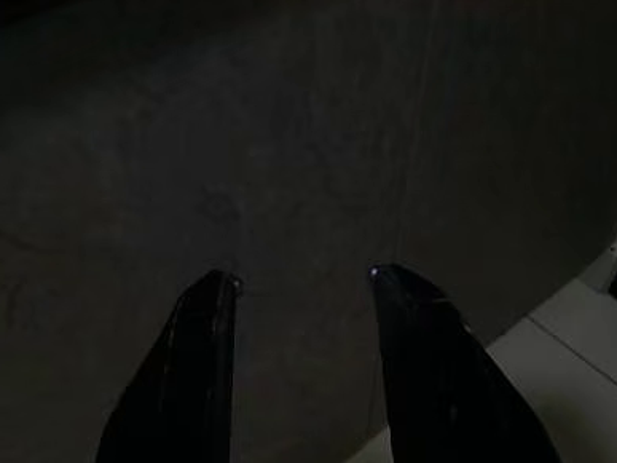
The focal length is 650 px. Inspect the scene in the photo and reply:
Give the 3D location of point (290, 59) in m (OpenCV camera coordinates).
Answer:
(-0.010, -0.093, 0.344)

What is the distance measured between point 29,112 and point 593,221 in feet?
2.689

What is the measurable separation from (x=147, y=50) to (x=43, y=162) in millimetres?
68

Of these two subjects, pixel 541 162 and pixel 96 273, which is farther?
pixel 541 162

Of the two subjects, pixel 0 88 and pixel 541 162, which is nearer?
pixel 0 88

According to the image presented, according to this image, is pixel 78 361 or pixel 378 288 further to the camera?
pixel 78 361

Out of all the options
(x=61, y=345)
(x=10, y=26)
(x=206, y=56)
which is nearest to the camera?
(x=10, y=26)

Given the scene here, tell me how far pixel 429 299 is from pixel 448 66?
38.7 cm

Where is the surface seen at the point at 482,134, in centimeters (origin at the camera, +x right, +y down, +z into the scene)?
(14.0, -8.0, 53.9)

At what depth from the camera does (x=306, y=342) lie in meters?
0.547

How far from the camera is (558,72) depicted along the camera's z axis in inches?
22.27

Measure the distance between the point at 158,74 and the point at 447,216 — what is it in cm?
35.4

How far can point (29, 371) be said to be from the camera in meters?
0.350

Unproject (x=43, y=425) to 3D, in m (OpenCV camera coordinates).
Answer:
(-0.161, 0.117, 0.385)

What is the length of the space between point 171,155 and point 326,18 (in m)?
0.111

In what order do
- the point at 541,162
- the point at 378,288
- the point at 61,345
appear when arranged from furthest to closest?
1. the point at 541,162
2. the point at 61,345
3. the point at 378,288

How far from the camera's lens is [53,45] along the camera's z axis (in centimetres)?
24.9

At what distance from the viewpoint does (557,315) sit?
103.8cm

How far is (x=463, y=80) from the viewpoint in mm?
474

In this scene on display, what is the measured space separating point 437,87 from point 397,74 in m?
0.052

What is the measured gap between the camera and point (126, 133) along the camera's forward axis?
0.979 ft

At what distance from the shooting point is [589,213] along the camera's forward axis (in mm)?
881

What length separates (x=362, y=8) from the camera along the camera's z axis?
14.11 inches
